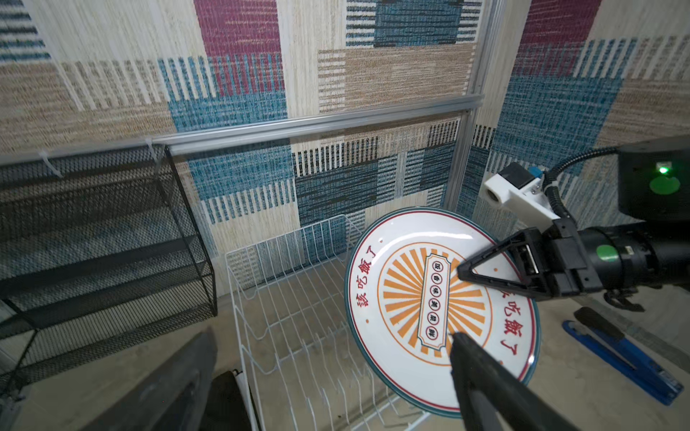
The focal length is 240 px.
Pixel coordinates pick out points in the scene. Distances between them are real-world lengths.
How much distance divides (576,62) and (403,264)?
1.973 ft

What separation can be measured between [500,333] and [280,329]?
0.429 metres

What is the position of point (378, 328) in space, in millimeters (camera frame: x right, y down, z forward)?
(50, 120, 257)

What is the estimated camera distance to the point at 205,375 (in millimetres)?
87

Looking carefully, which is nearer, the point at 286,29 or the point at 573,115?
the point at 286,29

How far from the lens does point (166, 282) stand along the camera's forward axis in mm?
537

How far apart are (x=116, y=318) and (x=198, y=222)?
25.1 cm

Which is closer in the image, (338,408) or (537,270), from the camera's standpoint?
(537,270)

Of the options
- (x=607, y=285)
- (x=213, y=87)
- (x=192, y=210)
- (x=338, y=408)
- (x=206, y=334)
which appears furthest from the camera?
(x=192, y=210)

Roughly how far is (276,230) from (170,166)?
0.923 feet

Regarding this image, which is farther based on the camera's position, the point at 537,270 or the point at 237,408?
the point at 237,408

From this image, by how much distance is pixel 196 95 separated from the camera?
1.439ft

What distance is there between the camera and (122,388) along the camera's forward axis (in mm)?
452

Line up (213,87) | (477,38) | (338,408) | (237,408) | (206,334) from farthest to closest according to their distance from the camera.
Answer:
(477,38) → (213,87) → (338,408) → (237,408) → (206,334)

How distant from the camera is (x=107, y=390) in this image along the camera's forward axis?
45.0cm

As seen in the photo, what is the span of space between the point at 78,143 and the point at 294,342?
0.511 meters

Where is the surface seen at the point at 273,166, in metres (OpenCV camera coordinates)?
(-0.135, -0.092, 0.565)

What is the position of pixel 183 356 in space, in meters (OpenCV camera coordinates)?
(-0.047, 0.044, 0.077)

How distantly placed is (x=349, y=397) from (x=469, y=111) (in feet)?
2.487

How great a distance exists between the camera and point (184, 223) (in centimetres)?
49.7

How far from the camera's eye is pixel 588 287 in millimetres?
207

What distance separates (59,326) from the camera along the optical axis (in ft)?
1.553

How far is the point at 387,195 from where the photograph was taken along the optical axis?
76.1 centimetres
